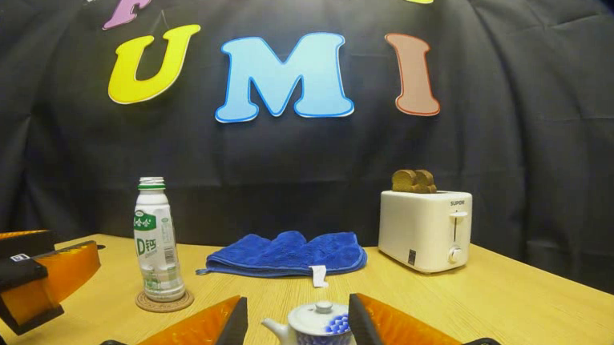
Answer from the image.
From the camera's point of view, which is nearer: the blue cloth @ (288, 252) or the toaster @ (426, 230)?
the toaster
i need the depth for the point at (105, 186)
558 millimetres
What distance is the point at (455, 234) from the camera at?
366 millimetres
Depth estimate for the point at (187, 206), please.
579 millimetres
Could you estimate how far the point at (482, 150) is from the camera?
576 millimetres
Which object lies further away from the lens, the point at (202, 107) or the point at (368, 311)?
the point at (202, 107)
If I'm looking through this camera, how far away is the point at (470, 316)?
208 millimetres
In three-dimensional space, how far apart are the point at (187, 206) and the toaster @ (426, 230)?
530 millimetres
